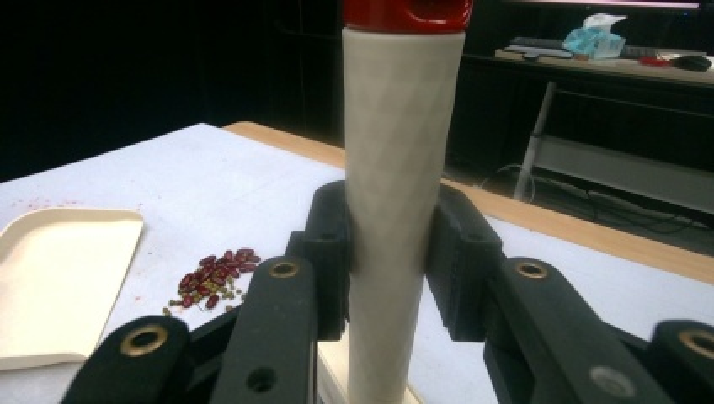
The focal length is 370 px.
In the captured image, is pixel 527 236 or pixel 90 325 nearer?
pixel 90 325

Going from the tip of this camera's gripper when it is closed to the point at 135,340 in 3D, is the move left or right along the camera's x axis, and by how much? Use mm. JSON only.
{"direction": "left", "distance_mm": 44}

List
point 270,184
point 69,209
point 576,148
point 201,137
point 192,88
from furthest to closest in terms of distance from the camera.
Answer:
point 576,148
point 192,88
point 201,137
point 270,184
point 69,209

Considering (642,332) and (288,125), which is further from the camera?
(288,125)

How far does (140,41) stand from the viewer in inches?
46.26

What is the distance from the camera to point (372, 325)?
0.331 feet

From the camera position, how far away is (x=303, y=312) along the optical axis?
0.059 meters

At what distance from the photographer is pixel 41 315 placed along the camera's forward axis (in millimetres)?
281

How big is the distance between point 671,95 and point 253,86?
1442 mm

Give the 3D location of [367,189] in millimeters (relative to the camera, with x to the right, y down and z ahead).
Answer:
(3, -3, 81)

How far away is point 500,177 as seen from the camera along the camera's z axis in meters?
1.802

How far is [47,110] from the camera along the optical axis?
102.0 centimetres

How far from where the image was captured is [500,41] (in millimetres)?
1701

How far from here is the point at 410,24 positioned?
0.204 ft

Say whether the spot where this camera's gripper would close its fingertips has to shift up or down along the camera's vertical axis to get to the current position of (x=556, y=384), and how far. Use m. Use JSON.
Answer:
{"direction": "down", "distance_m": 0.018}

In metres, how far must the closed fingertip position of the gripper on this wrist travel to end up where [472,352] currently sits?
0.213

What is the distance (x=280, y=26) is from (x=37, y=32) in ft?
2.634

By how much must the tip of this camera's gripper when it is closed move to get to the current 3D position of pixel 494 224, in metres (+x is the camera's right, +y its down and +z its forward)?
(0.152, 0.020, 0.315)

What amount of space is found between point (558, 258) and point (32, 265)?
1.632 ft

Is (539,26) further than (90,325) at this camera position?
Yes

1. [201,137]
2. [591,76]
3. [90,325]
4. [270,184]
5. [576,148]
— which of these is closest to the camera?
[90,325]

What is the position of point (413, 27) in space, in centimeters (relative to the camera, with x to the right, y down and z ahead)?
(1.0, -3.0, 6.3)

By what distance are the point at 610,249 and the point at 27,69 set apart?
134.2 centimetres

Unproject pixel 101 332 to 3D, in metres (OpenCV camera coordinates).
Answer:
(-0.192, 0.099, 0.274)

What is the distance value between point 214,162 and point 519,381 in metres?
0.543

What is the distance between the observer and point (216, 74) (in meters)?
1.447

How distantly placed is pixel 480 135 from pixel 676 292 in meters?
1.571
